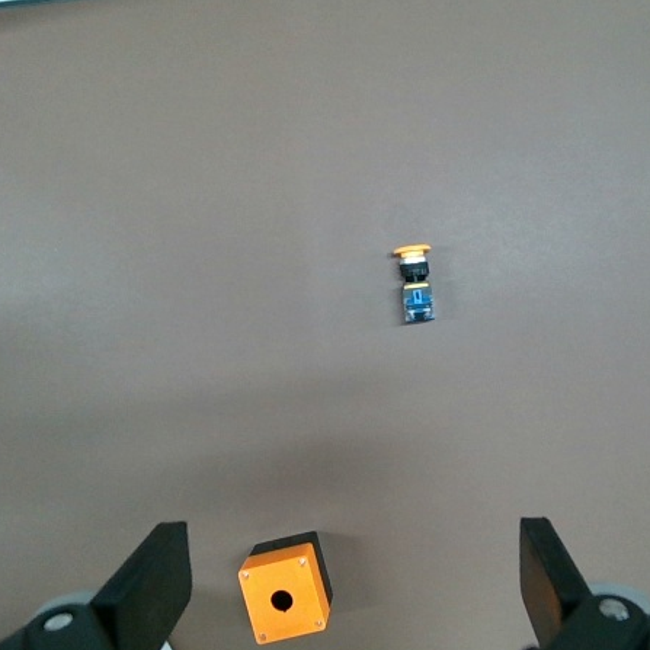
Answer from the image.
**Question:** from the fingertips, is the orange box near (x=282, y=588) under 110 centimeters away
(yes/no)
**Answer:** yes

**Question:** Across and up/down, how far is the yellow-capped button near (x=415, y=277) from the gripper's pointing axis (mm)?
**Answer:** 38 millimeters to the right and 61 millimeters up

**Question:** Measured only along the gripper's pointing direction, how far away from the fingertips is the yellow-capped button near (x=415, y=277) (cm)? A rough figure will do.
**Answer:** 41 centimeters

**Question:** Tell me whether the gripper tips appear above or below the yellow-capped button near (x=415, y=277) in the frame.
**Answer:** below

